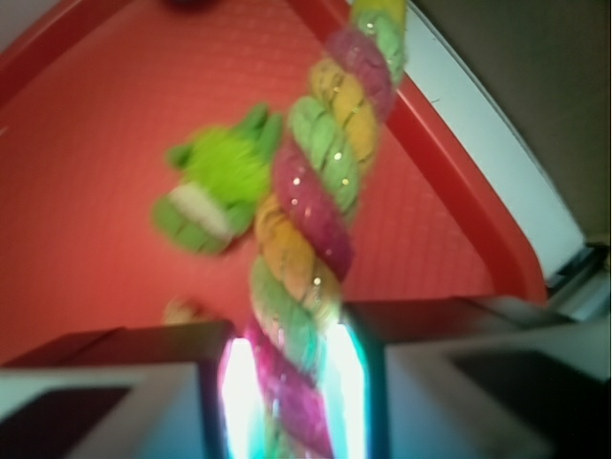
Judging from the image, how far is the spot at 469,26 from the spot at 193,64 (mm)? Return JSON.
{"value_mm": 136}

I want to know how far the spot at 469,26 is from the camera. I need it in mm. Return JSON.
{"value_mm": 141}

How far does the camera sit from the spot at 31,86 (mm)? Return JSON.
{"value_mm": 156}

